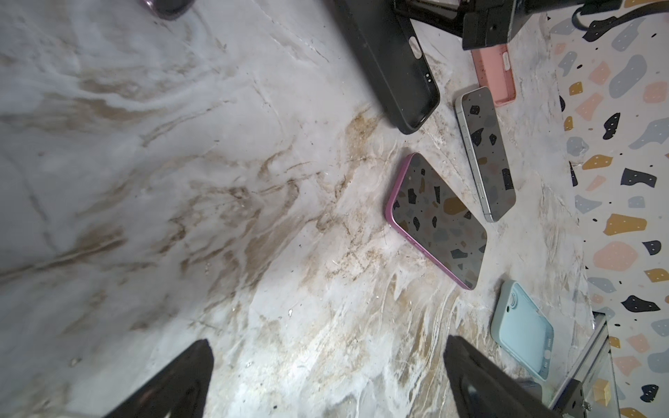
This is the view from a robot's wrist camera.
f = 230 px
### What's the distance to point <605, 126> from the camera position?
approximately 17.8 inches

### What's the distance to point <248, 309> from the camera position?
approximately 5.7 inches

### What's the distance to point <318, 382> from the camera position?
approximately 6.5 inches

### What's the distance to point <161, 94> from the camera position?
approximately 5.1 inches

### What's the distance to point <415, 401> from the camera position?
approximately 8.3 inches

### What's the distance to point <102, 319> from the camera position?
approximately 4.4 inches

